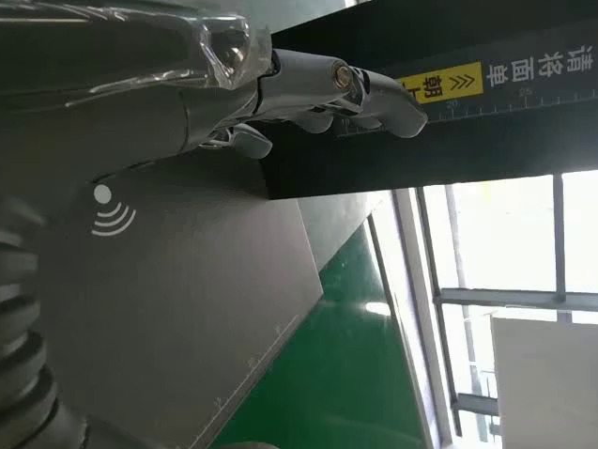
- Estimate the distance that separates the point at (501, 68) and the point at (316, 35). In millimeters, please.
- 139 mm
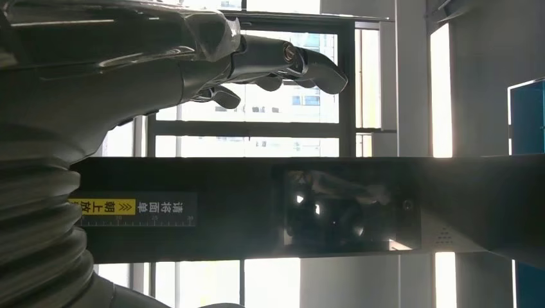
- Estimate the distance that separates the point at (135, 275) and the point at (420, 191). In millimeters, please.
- 2440 mm
